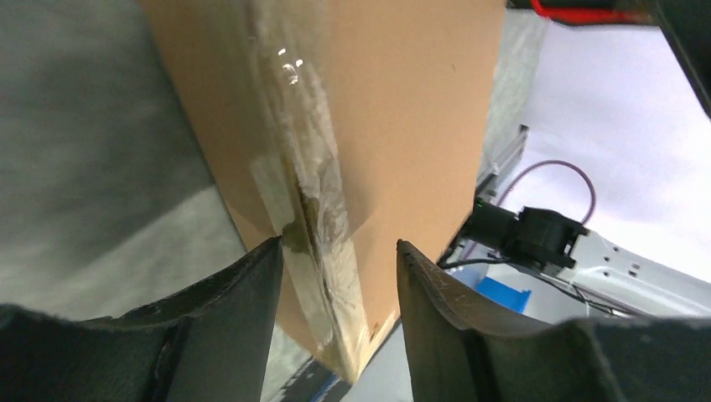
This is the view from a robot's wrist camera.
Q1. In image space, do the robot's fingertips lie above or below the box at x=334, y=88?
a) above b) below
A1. b

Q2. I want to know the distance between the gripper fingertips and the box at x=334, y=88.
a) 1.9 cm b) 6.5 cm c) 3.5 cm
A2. b

